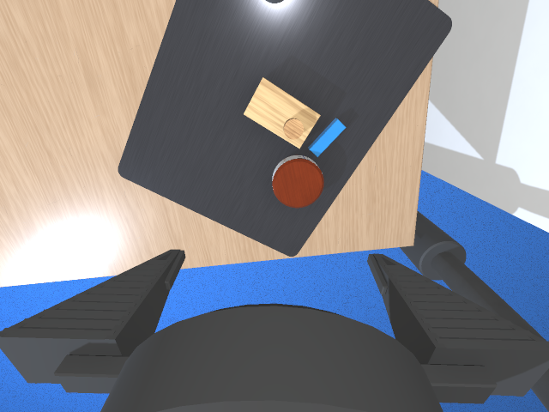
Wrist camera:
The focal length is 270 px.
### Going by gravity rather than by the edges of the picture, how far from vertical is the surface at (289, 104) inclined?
90°.

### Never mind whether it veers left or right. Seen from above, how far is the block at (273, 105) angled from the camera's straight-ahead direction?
57°.

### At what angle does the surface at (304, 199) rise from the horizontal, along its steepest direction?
1°.

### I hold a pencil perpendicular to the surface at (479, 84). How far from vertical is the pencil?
90°.

